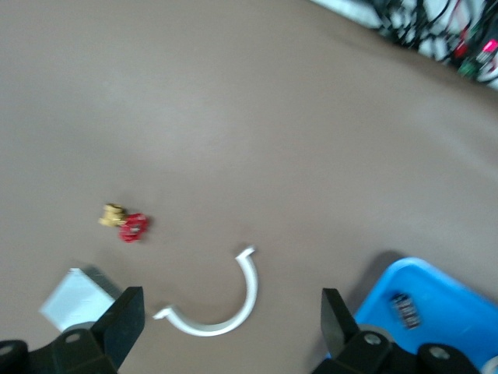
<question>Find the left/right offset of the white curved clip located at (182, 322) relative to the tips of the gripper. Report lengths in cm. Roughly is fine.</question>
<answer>About 11 cm left.</answer>
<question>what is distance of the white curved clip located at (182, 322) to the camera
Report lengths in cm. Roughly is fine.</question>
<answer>It's about 50 cm away.</answer>
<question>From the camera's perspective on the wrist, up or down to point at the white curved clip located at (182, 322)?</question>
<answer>Down from the camera's view.</answer>
